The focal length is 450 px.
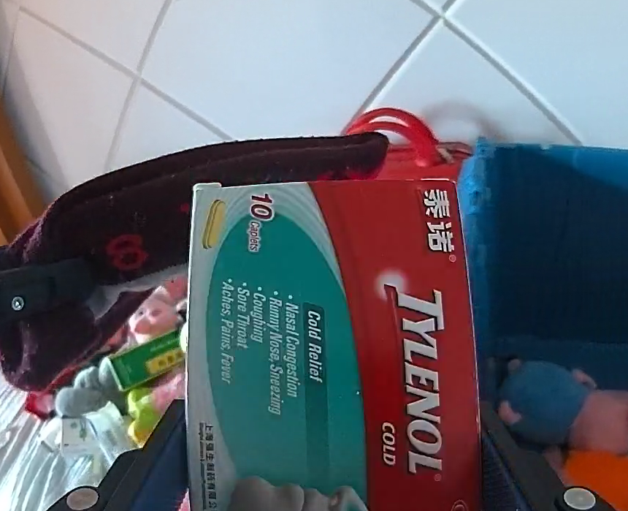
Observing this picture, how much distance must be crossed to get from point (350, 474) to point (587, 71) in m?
0.654

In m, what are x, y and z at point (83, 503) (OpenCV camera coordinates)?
(-0.044, 0.045, 0.067)

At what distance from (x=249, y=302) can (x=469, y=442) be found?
0.198 feet

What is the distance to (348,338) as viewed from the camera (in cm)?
10.0

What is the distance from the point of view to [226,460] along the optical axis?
91mm

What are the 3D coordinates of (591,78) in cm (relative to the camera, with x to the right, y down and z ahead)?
(39.3, -26.2, 52.3)

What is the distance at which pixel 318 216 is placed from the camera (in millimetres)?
109

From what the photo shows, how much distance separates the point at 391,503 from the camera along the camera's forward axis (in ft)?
0.289

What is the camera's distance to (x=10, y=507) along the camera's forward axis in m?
0.477

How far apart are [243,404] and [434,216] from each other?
2.54 inches

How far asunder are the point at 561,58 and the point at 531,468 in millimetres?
629

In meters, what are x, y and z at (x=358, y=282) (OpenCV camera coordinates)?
(0.010, 0.006, 0.104)

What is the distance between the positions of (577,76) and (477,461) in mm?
633

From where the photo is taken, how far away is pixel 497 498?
0.262 feet

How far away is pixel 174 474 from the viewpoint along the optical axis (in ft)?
0.289

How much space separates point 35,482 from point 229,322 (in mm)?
663

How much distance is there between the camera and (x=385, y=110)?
2.042 feet

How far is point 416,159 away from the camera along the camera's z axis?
61.6 centimetres
